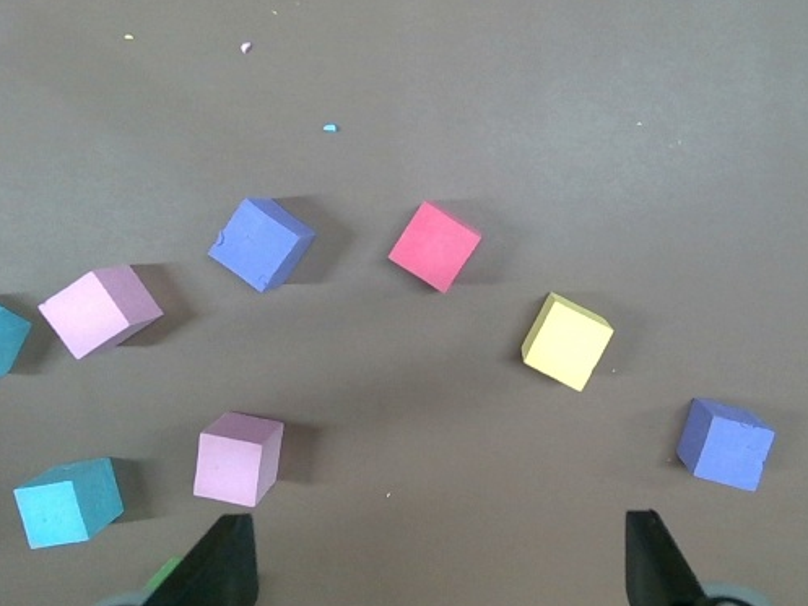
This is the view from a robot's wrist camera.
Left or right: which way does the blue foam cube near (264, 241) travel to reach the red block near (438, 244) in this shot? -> right
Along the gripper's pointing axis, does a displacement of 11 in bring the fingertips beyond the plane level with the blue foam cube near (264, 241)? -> no
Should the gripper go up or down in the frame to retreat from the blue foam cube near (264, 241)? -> down
